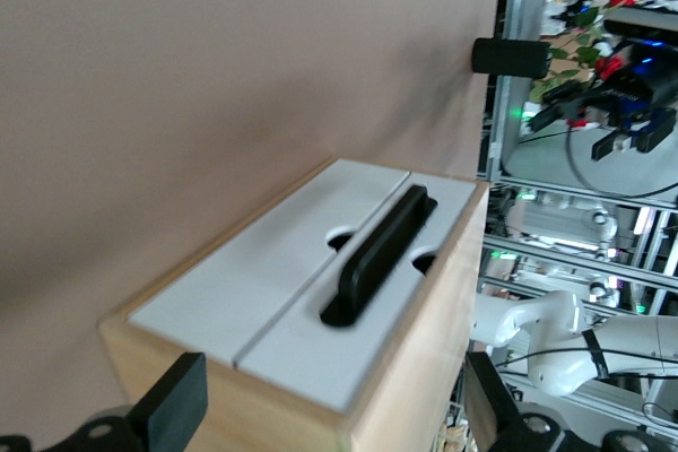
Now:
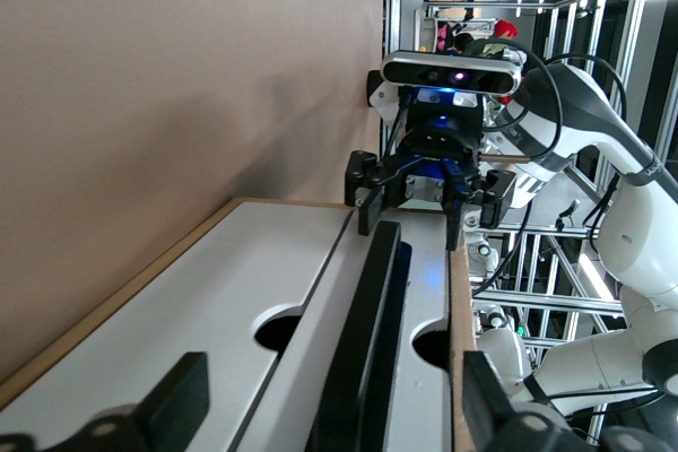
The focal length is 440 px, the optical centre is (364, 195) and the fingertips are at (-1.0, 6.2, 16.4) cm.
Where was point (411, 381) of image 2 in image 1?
[403, 276]
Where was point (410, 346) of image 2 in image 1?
[410, 259]
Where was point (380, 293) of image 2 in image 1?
[391, 221]
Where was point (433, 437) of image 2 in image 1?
[401, 301]
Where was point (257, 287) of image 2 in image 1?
[334, 214]
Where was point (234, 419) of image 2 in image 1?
[306, 274]
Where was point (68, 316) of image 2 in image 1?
[232, 215]
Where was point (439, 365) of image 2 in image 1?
[421, 271]
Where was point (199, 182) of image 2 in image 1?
[305, 139]
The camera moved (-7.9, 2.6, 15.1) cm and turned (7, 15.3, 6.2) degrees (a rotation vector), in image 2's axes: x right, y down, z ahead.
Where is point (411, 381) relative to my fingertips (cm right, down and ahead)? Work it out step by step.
In image 1: (403, 276)
Lens distortion: small
With the camera's turn undone = (403, 276) rotated by (-7, -15.3, -6.2) degrees = (296, 336)
Shift in x = 296 - 411 = -115 px
Pixels from centre = 296 - 364 = -68 px
Depth = (focal length · move right - pixels from centre · move ahead) / shift = (440 · (-7.9) - (-68) · 15.1) / (-115) = (-3476 - (-1026.8)) / (-115) = -2449.2 / (-115) = 21.3 cm
Right of the camera = (x - centre x) · depth / focal length = (411 - 364) · 21.3 / 440 = 2.3 cm
Down from the camera = (y - centre y) · depth / focal length = (381 - 195) · 21.3 / 440 = 9.0 cm
From the fingertips = (right, down, depth) - fingertips = (2.3, 9.0, 21.3) - (-1.0, 6.2, 16.4) = (3.3, 2.8, 4.9) cm
Would the fingertips close on that exact spot? no
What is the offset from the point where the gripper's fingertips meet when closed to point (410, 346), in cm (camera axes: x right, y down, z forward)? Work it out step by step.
In image 1: (410, 259)
Lens distortion: small
With the camera's turn undone = (410, 259) rotated by (-7, -15.3, -6.2) degrees = (301, 317)
Shift in x = 301 - 410 = -109 px
Pixels from centre = 301 - 364 = -63 px
Depth = (focal length · move right - pixels from centre · move ahead) / shift = (440 · (-7.9) - (-63) · 15.1) / (-109) = (-3476 - (-951.3)) / (-109) = -2524.7 / (-109) = 23.2 cm
Right of the camera = (x - centre x) · depth / focal length = (410 - 364) · 23.2 / 440 = 2.4 cm
Down from the camera = (y - centre y) · depth / focal length = (346 - 195) · 23.2 / 440 = 8.0 cm
From the fingertips = (right, down, depth) - fingertips = (2.4, 8.0, 23.2) - (-1.0, 6.2, 16.4) = (3.4, 1.8, 6.8) cm
Would the fingertips close on that exact spot? no
